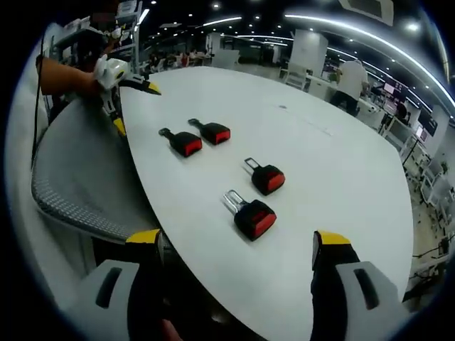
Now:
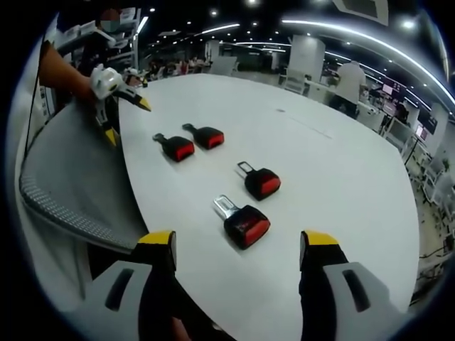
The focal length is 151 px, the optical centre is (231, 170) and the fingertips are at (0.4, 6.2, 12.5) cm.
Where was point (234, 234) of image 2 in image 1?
[244, 227]
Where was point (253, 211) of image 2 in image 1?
[261, 205]
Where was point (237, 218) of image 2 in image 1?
[246, 212]
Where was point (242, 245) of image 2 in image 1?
[251, 237]
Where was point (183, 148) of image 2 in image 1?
[191, 144]
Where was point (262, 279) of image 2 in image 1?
[270, 269]
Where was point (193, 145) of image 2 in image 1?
[200, 141]
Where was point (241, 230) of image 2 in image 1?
[251, 224]
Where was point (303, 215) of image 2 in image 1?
[307, 210]
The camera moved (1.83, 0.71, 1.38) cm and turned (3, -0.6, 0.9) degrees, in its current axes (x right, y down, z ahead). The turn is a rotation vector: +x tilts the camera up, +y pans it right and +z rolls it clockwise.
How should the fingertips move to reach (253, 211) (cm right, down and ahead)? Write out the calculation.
Match in image 1: (261, 205)
Lens distortion: small
With the camera's turn undone = (261, 205) rotated by (-3, 0.6, -0.9) degrees = (264, 213)
Shift in x = 264 - 253 = 11 px
Pixels from centre = 264 - 231 = 33 px
Depth = (focal length × move right - pixels from centre × move ahead) / shift = (151 × 1.83 - 33 × 1.38) / 11 = (276.33 - 45.54) / 11 = 230.79 / 11 = 21.0 cm
Right of the camera ≈ 3.1 cm
Down from the camera ≈ 5.9 cm
From the fingertips = (right, down, depth) - fingertips = (3.1, 5.9, 21.0) - (0.4, 6.2, 12.5) = (2.7, -0.3, 8.5) cm
Would closing now pinch that exact spot? no
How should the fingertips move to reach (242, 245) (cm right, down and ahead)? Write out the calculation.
Match in image 1: (251, 237)
Lens distortion: too large to triangulate
Depth ≈ 18.0 cm
Right of the camera ≈ 1.3 cm
Down from the camera ≈ 9.9 cm
From the fingertips = (right, down, depth) - fingertips = (1.3, 9.9, 18.0) - (0.4, 6.2, 12.5) = (0.9, 3.7, 5.5) cm
Would closing now pinch that exact spot? no
